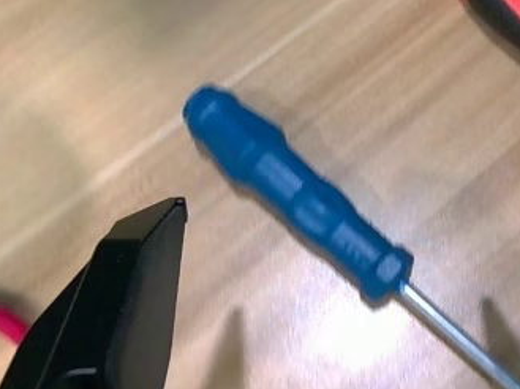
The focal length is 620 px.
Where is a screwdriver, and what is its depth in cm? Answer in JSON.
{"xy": [244, 144], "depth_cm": 18.4}
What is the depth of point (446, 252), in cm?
19.5
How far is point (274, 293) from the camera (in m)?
0.193
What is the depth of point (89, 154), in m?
0.212
